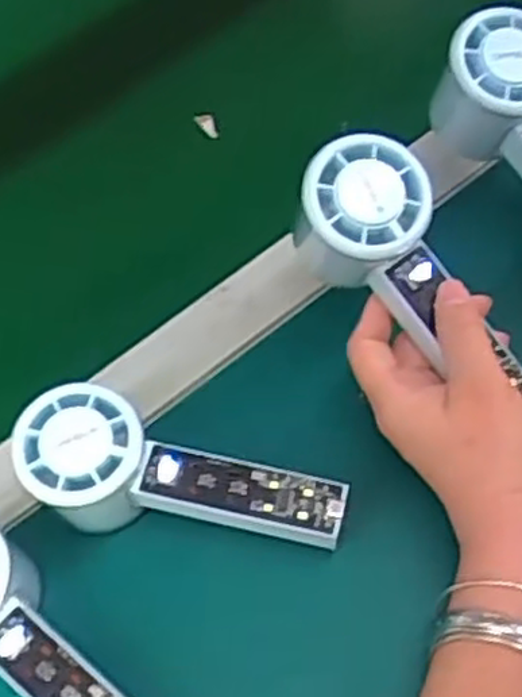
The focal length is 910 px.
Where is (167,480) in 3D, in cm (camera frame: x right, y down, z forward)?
(-4.2, 6.1, 42.5)

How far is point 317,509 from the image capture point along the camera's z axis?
1.375 feet

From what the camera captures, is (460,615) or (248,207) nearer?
(460,615)

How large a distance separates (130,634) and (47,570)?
0.171 feet

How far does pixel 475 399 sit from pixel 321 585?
12.1cm

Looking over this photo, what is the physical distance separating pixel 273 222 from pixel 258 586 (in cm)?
53.0

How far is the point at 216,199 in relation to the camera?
2.804 ft

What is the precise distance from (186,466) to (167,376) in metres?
0.078

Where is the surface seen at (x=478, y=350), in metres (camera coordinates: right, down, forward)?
(0.097, 0.001, 0.401)

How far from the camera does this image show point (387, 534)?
1.423 feet

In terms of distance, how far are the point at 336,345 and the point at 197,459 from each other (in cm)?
9.4

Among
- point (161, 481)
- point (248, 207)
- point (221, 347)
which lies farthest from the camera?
point (248, 207)

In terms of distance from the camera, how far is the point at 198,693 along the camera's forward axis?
42.6cm

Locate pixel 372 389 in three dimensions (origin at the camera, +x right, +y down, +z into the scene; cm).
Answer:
(5.2, 1.9, 41.7)

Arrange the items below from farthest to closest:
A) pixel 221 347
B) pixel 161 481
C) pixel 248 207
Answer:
pixel 248 207 → pixel 221 347 → pixel 161 481

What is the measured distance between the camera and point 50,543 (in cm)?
45.9

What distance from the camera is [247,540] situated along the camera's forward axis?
446mm

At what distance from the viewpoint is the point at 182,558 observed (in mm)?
448

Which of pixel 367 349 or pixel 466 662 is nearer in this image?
pixel 466 662

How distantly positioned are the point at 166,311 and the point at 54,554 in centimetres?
47.2

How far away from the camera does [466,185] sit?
528 mm

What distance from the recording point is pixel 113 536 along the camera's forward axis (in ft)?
1.497
